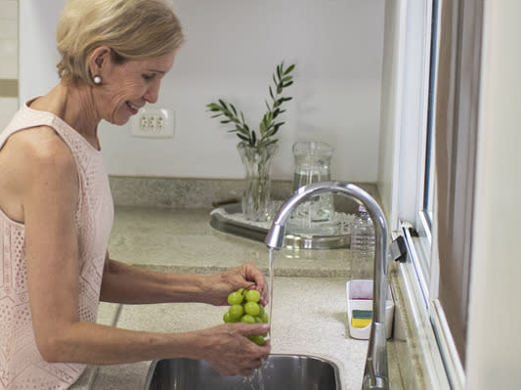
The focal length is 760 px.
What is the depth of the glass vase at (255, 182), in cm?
223.8
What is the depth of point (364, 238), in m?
1.63
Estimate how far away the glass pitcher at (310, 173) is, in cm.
215.4
